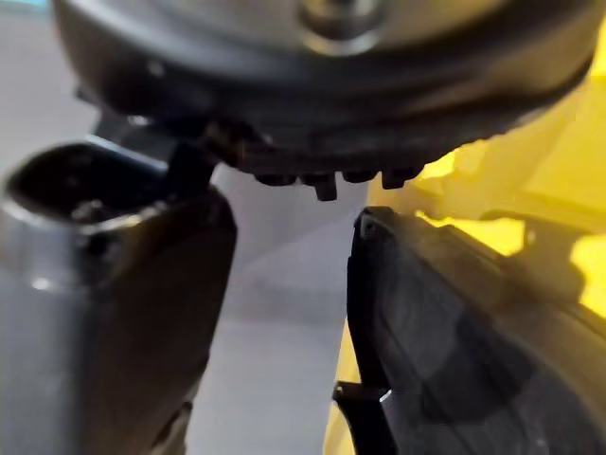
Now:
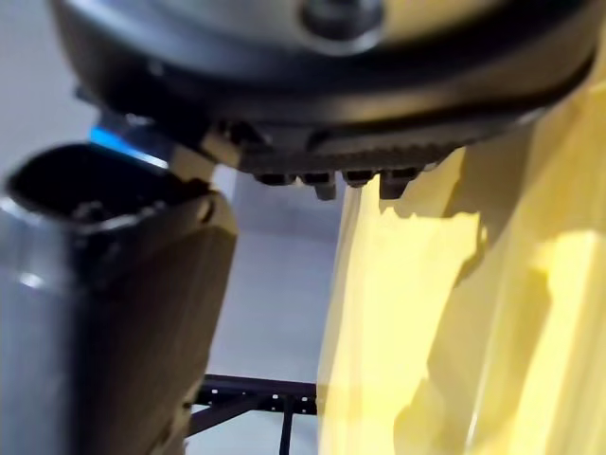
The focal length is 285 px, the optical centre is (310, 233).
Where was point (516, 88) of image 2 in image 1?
on the gripper
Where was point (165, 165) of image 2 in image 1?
moved
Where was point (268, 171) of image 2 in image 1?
on the gripper
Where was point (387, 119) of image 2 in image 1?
on the gripper
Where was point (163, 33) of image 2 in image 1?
moved
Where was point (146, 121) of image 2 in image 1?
on the gripper
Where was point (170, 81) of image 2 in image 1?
on the gripper
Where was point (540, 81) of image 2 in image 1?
on the gripper
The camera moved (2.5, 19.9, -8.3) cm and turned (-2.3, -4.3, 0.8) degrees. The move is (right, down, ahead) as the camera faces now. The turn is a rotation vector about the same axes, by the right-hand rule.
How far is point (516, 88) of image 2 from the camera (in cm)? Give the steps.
Same point in image 1: it moves with the camera, so can't triangulate
Estimated depth ~ 4.8 cm
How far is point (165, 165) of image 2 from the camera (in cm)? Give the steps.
Same point in image 1: it moved, so can't triangulate
Estimated depth ~ 5.2 cm
